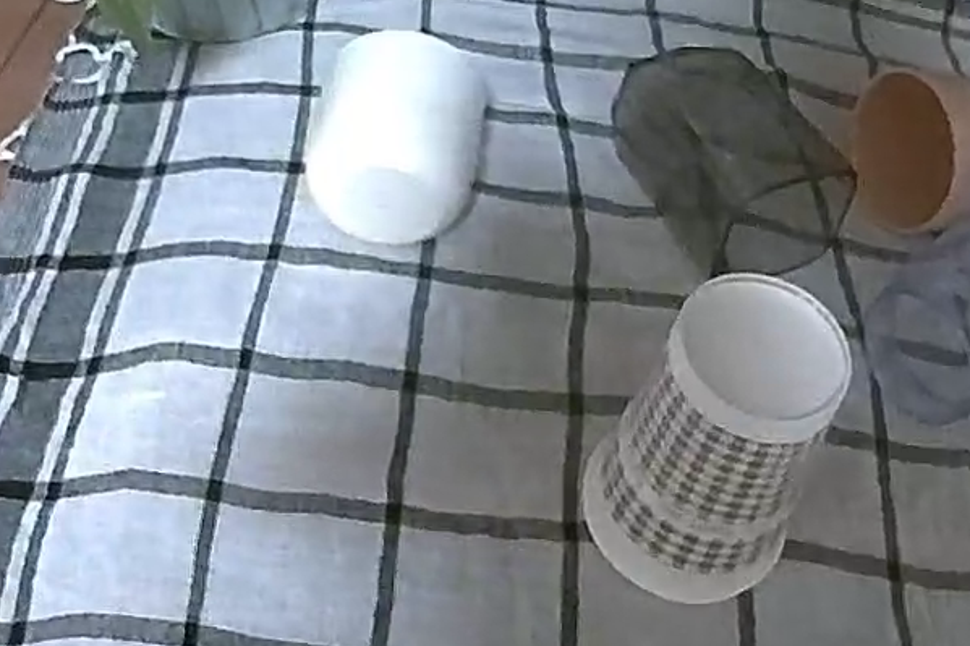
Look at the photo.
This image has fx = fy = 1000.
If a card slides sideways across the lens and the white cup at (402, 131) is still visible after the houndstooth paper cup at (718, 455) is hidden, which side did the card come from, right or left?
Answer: right
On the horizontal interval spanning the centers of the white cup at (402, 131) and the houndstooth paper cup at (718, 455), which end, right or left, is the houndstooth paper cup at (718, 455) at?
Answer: right
